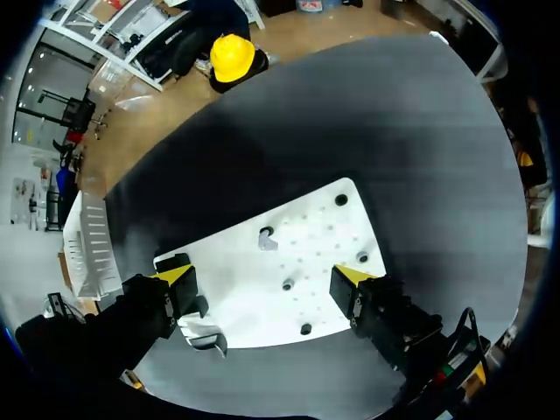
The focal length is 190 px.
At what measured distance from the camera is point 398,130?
0.537ft

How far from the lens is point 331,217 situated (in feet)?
0.577

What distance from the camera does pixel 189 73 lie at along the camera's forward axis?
130.2 cm

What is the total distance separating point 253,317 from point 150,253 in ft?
0.650

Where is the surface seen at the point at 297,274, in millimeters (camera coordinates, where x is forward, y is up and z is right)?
(181, -73, 29)

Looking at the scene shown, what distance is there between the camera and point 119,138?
61.65 inches

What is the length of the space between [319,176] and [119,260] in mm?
425

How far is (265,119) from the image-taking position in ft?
0.695

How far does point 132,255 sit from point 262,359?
0.958 feet

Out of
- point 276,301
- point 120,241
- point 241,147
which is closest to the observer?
point 276,301

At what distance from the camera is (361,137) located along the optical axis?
0.177 metres

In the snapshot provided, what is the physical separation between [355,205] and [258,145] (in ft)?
0.419

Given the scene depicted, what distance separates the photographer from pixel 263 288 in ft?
0.625

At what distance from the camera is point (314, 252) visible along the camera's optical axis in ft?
0.585

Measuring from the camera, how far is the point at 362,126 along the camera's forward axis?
177mm

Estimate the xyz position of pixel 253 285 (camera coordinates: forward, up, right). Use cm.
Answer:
(19.5, -9.3, -1.8)

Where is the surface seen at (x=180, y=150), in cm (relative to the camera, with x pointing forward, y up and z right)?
(24.9, 7.9, -13.4)

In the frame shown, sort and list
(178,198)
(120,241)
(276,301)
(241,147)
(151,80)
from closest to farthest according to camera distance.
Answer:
(276,301) < (241,147) < (178,198) < (120,241) < (151,80)

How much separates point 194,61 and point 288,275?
1022mm

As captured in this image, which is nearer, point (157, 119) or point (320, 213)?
point (320, 213)

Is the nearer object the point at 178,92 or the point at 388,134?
the point at 388,134

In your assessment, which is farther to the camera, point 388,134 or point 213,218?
point 213,218

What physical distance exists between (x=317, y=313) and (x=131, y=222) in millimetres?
341
